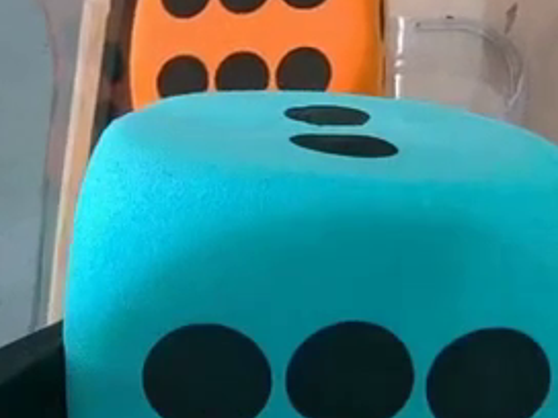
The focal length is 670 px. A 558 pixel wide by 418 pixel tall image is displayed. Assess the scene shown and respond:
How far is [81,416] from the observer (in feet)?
0.279

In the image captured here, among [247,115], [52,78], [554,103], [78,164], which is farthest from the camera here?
[52,78]

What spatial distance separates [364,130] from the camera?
0.100 m

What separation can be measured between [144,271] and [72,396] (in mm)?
20

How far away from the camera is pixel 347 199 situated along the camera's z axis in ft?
0.263

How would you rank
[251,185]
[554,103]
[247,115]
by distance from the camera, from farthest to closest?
1. [554,103]
2. [247,115]
3. [251,185]

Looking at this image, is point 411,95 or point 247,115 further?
point 411,95

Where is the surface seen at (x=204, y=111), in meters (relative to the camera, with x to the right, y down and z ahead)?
(-0.011, -0.015, 0.101)

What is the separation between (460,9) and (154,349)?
0.238 m

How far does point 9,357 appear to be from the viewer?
87 mm

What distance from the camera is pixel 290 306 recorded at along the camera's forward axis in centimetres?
8.1

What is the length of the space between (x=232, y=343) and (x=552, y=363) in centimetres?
4.1

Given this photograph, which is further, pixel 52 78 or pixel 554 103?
pixel 52 78

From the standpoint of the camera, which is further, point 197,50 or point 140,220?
point 197,50

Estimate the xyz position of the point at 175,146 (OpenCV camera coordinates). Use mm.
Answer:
(-13, -8, 86)

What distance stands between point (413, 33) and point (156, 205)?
0.224 m

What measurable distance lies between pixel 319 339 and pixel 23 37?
1354 millimetres

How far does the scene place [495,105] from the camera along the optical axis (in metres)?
0.270

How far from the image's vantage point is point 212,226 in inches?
3.16

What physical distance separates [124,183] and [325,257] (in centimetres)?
2.6

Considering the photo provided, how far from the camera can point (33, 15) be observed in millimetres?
1293

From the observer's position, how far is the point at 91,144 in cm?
28.7

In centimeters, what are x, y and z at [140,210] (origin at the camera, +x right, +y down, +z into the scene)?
(-1.7, 0.0, 8.1)
